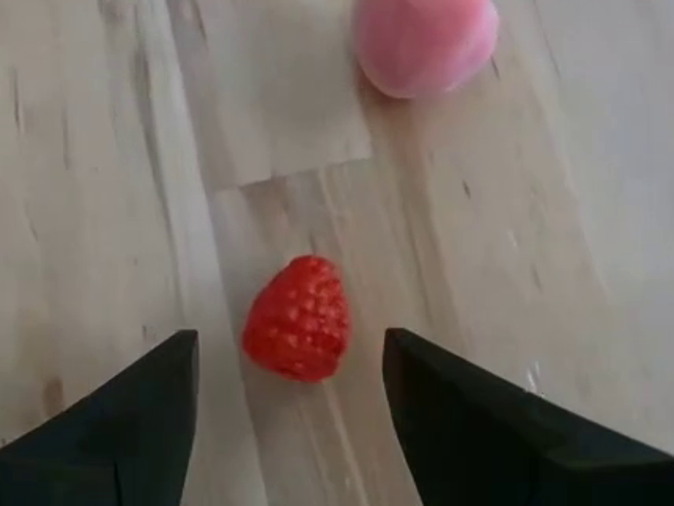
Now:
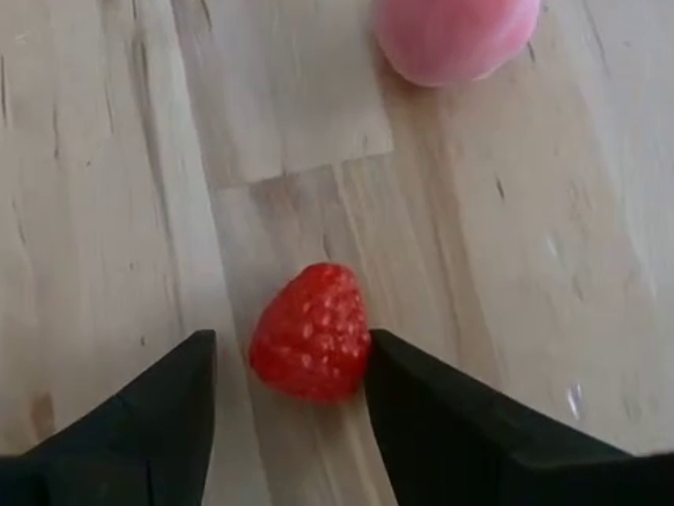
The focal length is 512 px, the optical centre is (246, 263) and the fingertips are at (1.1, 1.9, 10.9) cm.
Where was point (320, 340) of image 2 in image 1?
[304, 322]
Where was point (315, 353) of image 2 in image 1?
[300, 334]
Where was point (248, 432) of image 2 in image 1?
[241, 407]
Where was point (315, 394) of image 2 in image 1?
[301, 370]
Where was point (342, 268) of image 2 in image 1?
[325, 260]
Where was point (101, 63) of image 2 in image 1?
[106, 77]
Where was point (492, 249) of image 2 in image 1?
[459, 243]
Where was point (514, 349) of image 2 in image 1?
[480, 330]
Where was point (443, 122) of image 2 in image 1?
[416, 130]
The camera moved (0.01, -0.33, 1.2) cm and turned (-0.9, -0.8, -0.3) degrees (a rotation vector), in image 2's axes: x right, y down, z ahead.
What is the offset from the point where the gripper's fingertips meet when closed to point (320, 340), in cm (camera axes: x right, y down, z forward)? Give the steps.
Match in image 1: (304, 322)
Lens distortion: small
Without the rotation = (304, 322) rotated by (0.9, 0.8, 0.3) degrees = (311, 314)
Parallax in y = 314 − 340 = -26 px
Pixels from centre = 314 − 263 = 51 px
Depth = (focal length × move down − pixels from centre × move ahead) ÷ parallax = (512 × (-0.33) − 51 × 1.2) ÷ (-26) = (-168.96 − 61.2) ÷ (-26) = -230.16 ÷ (-26) = 8.9 cm
Right of the camera = (x − centre x) × depth ÷ focal length = (320 − 246) × 8.9 ÷ 512 = 1.3 cm
Down from the camera = (y − centre y) × depth ÷ focal length = (340 − 263) × 8.9 ÷ 512 = 1.3 cm
Offset = (right, down, depth) − fingertips = (1.3, 1.3, 8.9) − (1.1, 1.9, 10.9) = (0.2, -0.6, -2.0) cm
Would the fingertips close on that exact spot? maybe
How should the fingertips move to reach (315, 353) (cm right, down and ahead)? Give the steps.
Match in image 1: (300, 334)
Lens distortion: small
Without the rotation = (300, 334) rotated by (0.9, 0.8, 0.3) degrees = (307, 326)
Parallax in y = 326 − 353 = -27 px
Pixels from centre = 326 − 263 = 63 px
Depth = (focal length × move down − pixels from centre × move ahead) ÷ parallax = (512 × (-0.33) − 63 × 1.2) ÷ (-27) = (-168.96 − 75.6) ÷ (-27) = -244.56 ÷ (-27) = 9.1 cm
Right of the camera = (x − centre x) × depth ÷ focal length = (315 − 246) × 9.1 ÷ 512 = 1.2 cm
Down from the camera = (y − centre y) × depth ÷ focal length = (353 − 263) × 9.1 ÷ 512 = 1.6 cm
Offset = (right, down, depth) − fingertips = (1.2, 1.6, 9.1) − (1.1, 1.9, 10.9) = (0.1, -0.3, -1.8) cm
Would the fingertips close on that exact spot? yes
